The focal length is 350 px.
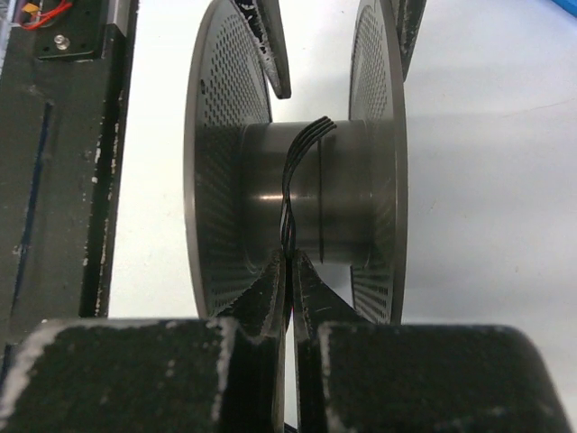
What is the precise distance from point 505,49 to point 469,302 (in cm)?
23.4

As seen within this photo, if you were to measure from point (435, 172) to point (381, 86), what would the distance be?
0.194 m

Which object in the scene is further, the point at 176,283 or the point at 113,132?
the point at 113,132

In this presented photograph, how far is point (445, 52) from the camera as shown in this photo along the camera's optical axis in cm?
32.6

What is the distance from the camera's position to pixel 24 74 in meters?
0.361

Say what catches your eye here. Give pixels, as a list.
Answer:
- cable [288, 172]

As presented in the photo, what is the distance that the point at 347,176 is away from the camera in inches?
6.60

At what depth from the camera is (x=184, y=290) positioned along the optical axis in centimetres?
29.5

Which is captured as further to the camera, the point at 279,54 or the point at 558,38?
the point at 558,38

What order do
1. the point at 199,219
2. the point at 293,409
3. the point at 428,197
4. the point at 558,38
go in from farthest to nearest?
the point at 558,38 → the point at 428,197 → the point at 293,409 → the point at 199,219

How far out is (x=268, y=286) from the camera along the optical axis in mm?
103

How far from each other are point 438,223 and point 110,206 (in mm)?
290

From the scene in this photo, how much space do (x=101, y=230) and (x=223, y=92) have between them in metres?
0.235

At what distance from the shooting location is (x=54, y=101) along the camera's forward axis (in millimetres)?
349

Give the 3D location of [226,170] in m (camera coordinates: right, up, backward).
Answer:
(-0.028, 0.021, -0.151)

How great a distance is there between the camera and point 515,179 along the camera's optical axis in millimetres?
291

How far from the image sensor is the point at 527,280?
271mm

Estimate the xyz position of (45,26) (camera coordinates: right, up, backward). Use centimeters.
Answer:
(-26.1, 20.3, -36.9)
